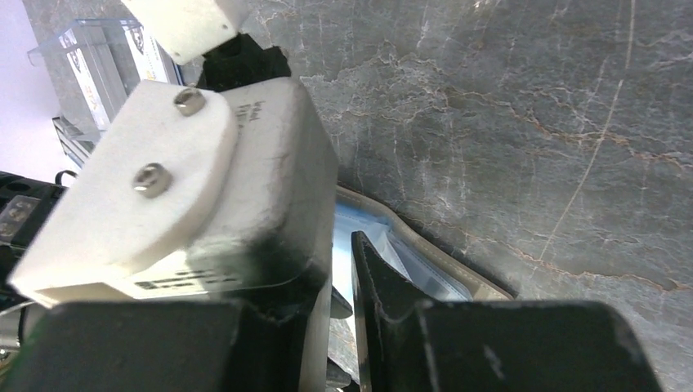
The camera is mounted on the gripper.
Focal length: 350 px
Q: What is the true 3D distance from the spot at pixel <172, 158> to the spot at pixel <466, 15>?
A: Best guess: 13.3 cm.
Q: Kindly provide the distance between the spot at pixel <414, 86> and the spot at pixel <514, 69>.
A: Somewhere around 4.6 cm.
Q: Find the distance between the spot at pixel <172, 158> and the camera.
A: 6.3 cm, roughly.
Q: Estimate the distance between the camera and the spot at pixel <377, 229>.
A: The spot at pixel <377, 229> sits about 21.5 cm away.
